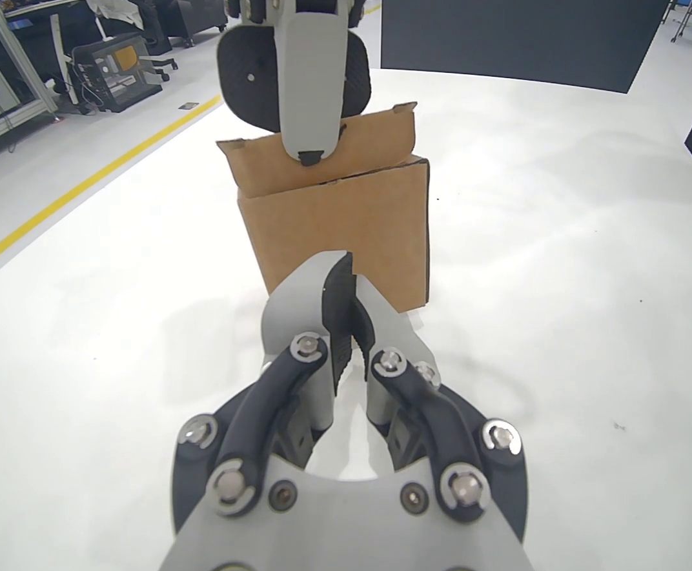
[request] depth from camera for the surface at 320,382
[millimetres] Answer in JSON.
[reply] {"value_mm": 84}
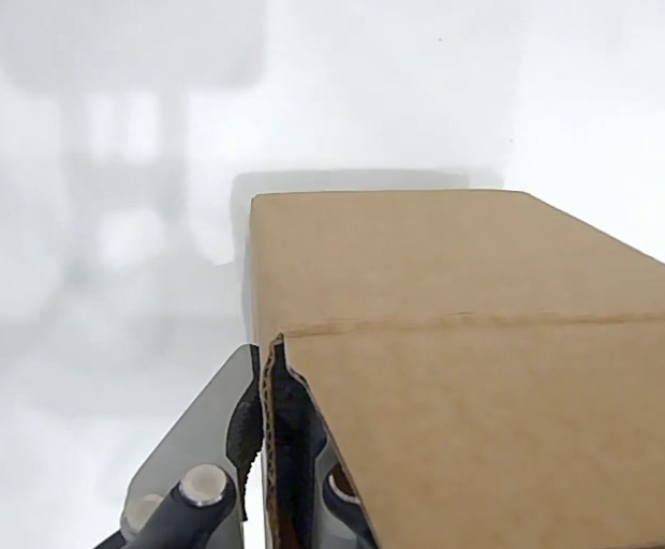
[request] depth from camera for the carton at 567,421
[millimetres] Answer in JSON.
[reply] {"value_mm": 80}
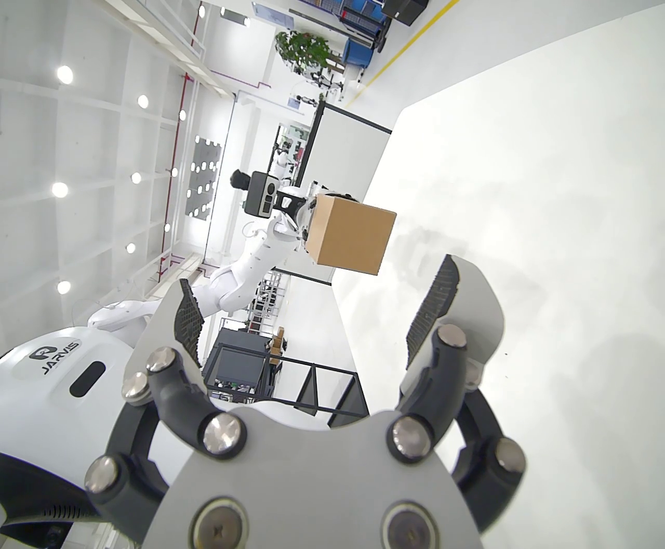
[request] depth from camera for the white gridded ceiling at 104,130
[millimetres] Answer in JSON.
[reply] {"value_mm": 4087}
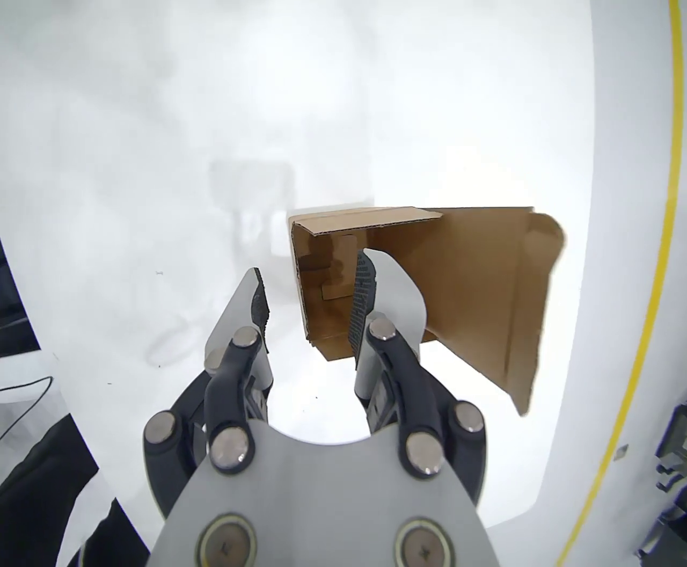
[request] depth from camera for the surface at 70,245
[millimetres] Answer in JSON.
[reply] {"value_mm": 219}
